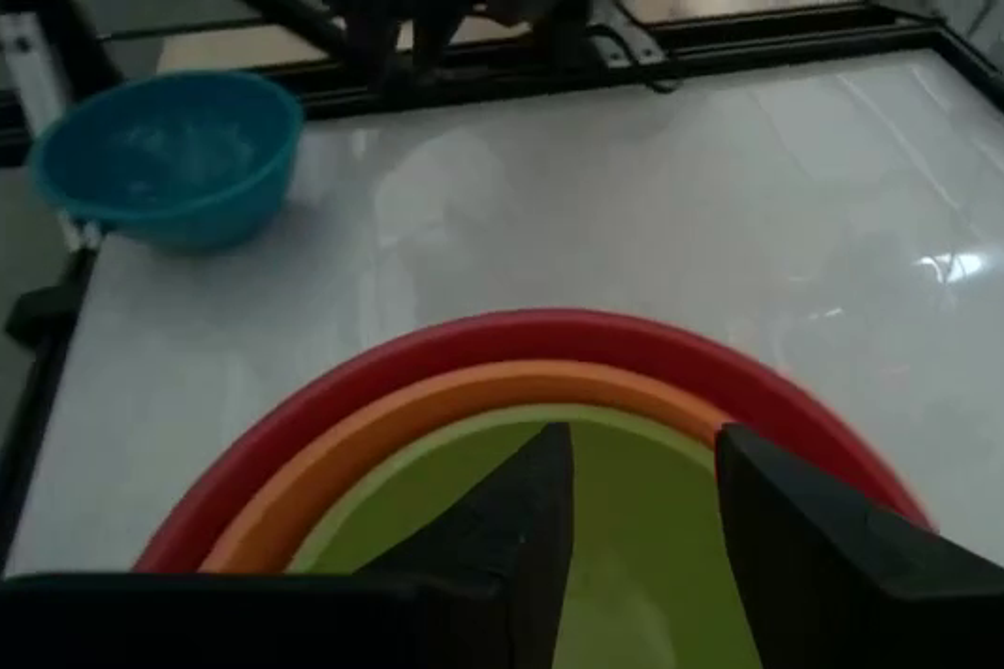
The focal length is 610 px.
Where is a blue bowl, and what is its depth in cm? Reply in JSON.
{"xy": [164, 153], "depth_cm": 42.8}
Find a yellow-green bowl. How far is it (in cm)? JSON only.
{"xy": [624, 547], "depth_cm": 25.4}
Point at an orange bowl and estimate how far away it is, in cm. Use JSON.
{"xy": [383, 424], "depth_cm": 23.0}
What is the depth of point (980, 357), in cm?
35.9
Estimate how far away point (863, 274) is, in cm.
40.2
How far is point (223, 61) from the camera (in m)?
0.546
